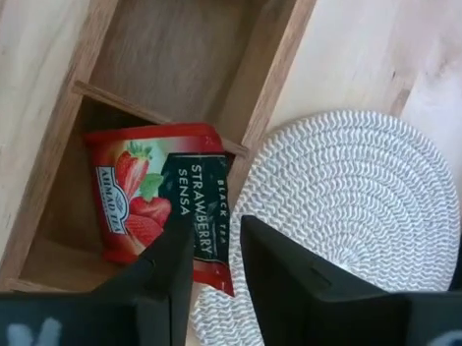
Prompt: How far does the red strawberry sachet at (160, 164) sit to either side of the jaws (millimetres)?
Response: 20 millimetres left.

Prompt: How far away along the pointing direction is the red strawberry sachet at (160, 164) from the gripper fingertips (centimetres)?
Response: 1.6 centimetres.

